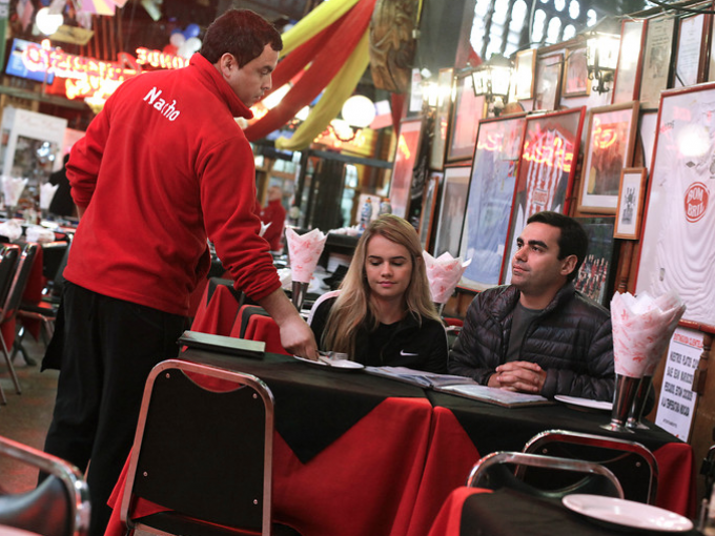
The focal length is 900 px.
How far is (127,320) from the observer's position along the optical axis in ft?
8.38

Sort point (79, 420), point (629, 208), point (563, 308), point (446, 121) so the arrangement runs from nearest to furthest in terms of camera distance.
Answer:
point (79, 420), point (563, 308), point (629, 208), point (446, 121)

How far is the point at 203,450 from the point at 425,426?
1.83 ft

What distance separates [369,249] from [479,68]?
3.53 meters

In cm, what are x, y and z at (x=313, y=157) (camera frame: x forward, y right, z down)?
(1852, -90, -228)

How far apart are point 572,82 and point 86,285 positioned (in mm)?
3761

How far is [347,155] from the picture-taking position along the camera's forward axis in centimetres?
1903

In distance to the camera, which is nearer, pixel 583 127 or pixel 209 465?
pixel 209 465

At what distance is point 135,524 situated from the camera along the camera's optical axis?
2.20 m

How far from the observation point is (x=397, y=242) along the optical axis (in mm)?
3365

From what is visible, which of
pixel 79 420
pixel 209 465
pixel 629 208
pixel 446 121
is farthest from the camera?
pixel 446 121

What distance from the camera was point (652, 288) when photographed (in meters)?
4.26

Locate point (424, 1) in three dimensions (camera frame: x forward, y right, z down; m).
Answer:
(7.98, 0.59, -2.36)

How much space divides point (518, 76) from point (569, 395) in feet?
12.1

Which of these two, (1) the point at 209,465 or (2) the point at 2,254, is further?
(2) the point at 2,254

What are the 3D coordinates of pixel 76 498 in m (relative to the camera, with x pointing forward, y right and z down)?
(1.27, -0.40, 0.33)

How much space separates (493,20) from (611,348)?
4345 millimetres

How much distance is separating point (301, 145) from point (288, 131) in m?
7.55

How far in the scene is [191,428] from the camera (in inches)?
83.7

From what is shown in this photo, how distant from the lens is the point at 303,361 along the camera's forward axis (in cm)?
272

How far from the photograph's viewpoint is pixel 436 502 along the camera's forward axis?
7.43 ft

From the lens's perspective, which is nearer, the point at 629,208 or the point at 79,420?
the point at 79,420

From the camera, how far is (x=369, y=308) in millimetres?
3327
